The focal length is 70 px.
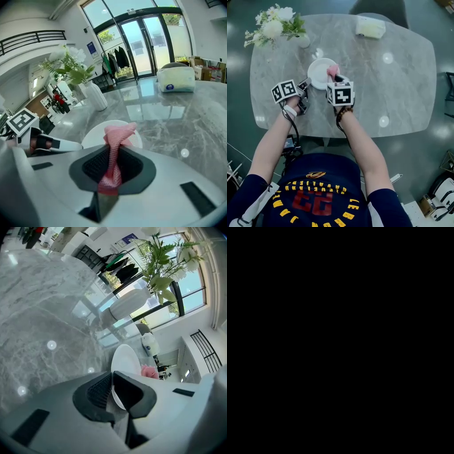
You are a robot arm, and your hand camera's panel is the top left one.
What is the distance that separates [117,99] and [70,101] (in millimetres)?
4568

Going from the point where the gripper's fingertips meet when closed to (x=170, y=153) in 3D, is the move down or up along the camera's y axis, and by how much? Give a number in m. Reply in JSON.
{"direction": "down", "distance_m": 0.022}

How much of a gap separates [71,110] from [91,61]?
2.953 meters

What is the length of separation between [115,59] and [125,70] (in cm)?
68.9

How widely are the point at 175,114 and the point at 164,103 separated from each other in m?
0.051

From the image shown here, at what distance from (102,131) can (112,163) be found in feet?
0.325

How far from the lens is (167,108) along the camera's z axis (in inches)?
6.27

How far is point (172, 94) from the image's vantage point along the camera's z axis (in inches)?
7.45

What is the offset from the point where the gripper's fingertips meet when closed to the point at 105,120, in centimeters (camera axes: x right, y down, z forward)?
(-2.3, -2.7, 11.9)

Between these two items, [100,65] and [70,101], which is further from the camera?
[70,101]

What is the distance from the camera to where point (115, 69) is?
2211mm

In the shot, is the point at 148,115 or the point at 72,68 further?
the point at 72,68

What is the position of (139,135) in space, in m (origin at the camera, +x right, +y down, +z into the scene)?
(0.058, 0.049, 0.139)

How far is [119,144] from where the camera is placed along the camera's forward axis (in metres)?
0.098

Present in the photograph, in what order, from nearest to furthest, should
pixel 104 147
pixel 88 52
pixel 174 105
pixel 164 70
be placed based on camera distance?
pixel 104 147, pixel 174 105, pixel 164 70, pixel 88 52

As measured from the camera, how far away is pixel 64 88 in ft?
11.347

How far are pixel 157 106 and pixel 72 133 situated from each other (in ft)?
1.054

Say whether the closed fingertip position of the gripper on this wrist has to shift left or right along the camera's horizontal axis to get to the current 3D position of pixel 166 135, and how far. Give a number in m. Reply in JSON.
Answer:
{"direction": "right", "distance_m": 0.115}

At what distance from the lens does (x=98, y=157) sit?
7.2 centimetres

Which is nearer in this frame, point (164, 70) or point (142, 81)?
point (164, 70)

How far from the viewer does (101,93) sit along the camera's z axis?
0.260m

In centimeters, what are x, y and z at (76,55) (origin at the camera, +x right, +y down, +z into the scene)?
(-13.9, -21.4, 17.8)

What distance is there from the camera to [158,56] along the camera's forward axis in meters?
1.728

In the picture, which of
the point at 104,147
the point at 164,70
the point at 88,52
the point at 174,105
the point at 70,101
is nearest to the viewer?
the point at 104,147

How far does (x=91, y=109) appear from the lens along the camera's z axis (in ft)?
1.088

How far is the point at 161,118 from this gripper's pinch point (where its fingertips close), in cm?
13.8

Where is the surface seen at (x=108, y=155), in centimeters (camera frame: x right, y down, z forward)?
(-0.7, 6.7, 9.6)
